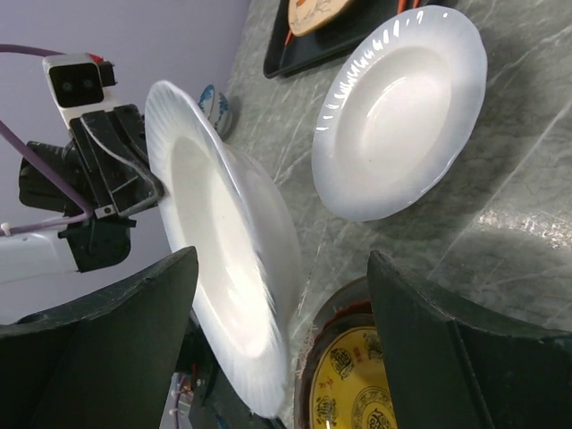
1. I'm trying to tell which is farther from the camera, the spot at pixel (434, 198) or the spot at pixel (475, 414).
the spot at pixel (434, 198)
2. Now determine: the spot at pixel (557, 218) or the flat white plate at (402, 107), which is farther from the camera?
the flat white plate at (402, 107)
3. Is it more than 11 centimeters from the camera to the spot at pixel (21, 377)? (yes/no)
no
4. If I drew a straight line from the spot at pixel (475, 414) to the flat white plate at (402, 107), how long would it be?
28.7 centimeters
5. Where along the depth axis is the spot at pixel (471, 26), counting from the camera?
23.7 centimeters
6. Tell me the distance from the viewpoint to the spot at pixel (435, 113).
28.2 centimeters
